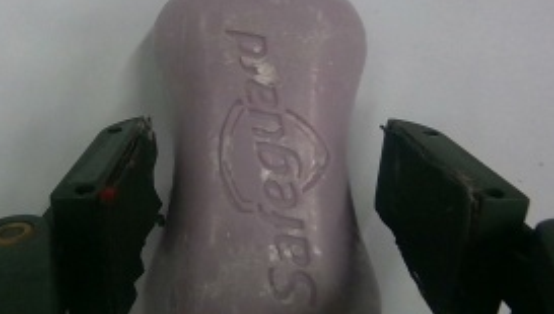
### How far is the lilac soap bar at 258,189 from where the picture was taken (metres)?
0.088

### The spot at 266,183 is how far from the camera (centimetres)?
8.8

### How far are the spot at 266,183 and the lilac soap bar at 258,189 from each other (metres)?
0.002

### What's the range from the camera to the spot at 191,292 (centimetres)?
8.4

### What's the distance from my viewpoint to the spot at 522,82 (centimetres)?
13.2

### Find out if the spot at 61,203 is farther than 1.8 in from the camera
yes

